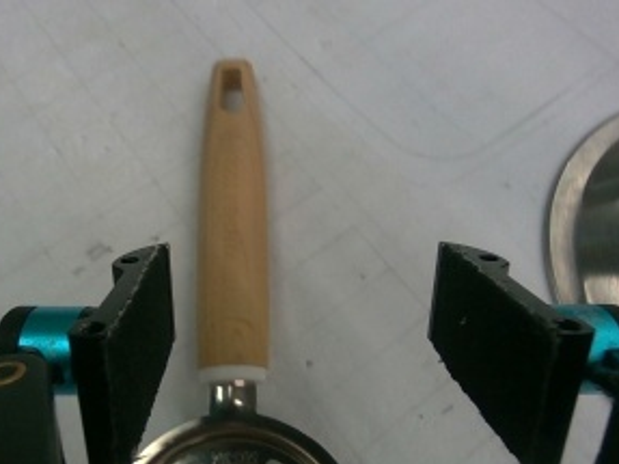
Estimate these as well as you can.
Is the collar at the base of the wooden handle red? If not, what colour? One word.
White
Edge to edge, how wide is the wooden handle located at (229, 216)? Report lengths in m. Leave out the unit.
0.022
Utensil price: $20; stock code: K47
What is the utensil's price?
The price is $20.
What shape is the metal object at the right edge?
The visible part has a curved, rounded rim.
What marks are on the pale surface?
It has faint lines, scuffs and small dark spots.
